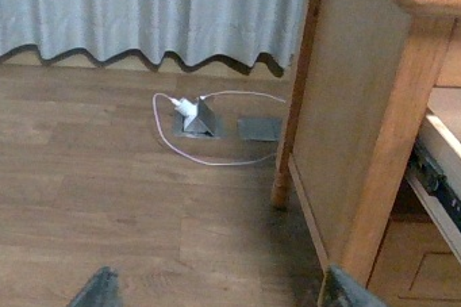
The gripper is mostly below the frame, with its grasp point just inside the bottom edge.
Moving straight along its axis, the tool tip reaches the level of the whole honey-coloured wooden nightstand after 37.9 centimeters.
With respect to the gripper tips, the lateral displacement of the whole honey-coloured wooden nightstand is 23.5 centimeters right.
